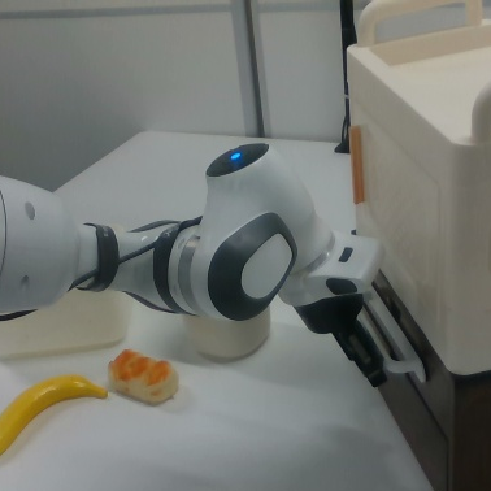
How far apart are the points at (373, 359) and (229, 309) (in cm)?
21.3
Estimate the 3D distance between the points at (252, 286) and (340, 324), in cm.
16.6
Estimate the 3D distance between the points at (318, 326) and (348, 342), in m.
0.04
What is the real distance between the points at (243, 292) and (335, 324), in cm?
16.9
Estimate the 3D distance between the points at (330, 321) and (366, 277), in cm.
8.8
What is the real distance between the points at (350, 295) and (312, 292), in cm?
5.6
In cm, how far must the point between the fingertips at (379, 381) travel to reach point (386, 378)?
1.1
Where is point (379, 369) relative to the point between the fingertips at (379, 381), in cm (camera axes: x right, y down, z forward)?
-0.5, -1.7, -2.7
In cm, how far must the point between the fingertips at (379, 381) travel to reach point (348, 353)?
8.1
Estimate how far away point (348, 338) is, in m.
0.89
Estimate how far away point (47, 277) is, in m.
0.61
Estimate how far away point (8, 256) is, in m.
0.58
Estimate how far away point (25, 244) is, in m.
0.59
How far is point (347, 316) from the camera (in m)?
0.88
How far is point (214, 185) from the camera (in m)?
0.77
